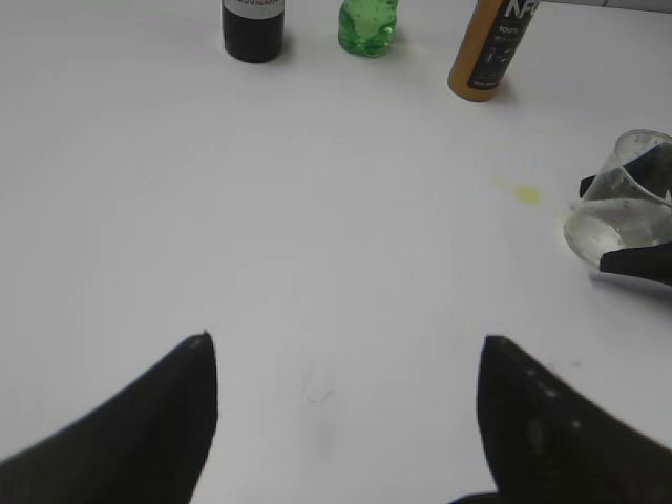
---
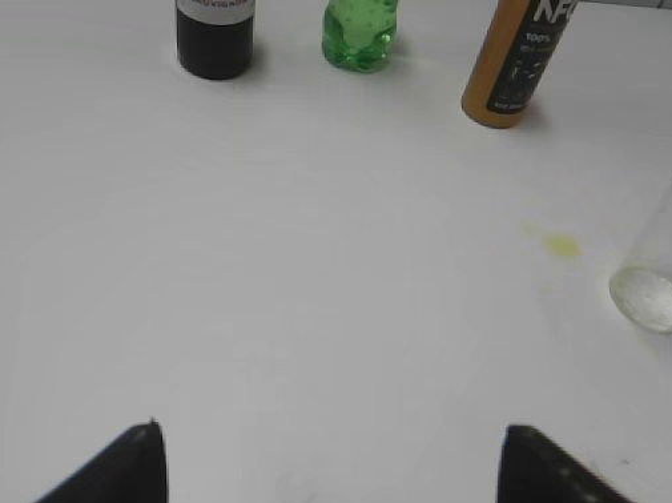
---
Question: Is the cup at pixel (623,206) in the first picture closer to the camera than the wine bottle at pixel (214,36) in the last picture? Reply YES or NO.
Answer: YES

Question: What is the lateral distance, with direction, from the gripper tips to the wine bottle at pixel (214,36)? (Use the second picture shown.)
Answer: left: 8.1cm

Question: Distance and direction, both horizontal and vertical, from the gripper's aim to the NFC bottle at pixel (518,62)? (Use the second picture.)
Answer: right: 13.1cm, then up: 6.7cm

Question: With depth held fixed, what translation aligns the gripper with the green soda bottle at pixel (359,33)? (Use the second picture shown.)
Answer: right: 2.4cm, then up: 8.8cm

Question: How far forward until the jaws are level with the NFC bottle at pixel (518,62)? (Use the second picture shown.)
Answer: roughly 37.9cm

